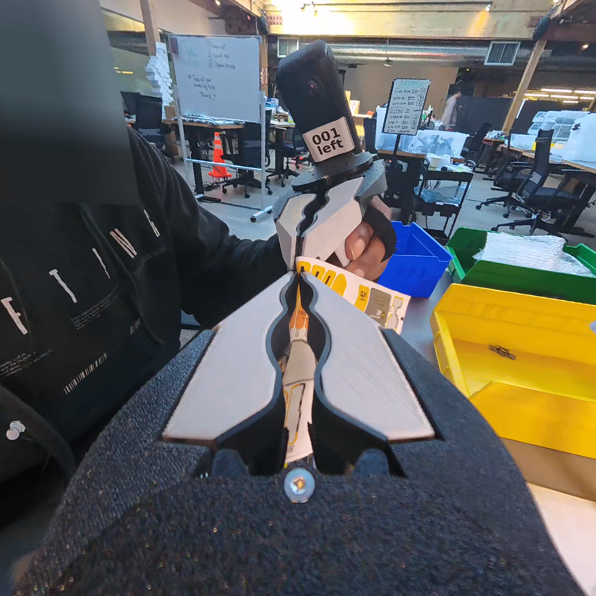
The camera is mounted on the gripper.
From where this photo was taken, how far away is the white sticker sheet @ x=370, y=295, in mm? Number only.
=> 163
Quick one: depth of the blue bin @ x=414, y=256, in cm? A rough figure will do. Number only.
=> 54
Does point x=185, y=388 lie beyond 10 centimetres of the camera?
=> No.
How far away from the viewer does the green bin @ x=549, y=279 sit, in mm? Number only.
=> 528
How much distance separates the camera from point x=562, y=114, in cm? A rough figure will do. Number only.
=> 392
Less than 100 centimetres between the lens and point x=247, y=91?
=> No.
